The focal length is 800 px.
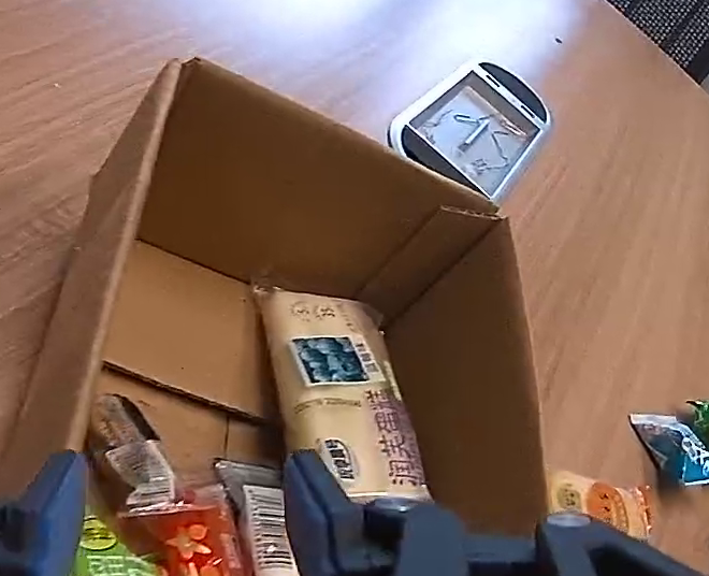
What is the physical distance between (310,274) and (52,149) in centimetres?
14.1

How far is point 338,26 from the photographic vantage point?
0.593 m

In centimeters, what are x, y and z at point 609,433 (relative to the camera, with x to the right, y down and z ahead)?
(15.9, 8.8, 47.1)

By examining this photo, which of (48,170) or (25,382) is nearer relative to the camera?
(25,382)

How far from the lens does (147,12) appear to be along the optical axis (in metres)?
0.482

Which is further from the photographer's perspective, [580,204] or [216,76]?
[580,204]

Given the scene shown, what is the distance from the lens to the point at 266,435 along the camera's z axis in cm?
33.0

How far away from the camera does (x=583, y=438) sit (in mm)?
454

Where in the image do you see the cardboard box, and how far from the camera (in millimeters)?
(512, 377), 297 millimeters

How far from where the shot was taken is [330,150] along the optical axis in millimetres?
317

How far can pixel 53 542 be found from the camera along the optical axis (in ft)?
0.316

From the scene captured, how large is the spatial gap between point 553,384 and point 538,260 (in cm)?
10.4

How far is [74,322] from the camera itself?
0.224m

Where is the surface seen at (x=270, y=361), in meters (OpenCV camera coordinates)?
(-0.037, 0.032, 0.350)

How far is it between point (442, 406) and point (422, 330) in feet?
0.156

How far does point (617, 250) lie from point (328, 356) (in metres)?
0.367

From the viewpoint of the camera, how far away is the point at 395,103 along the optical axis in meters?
0.566

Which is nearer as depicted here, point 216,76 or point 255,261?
point 216,76
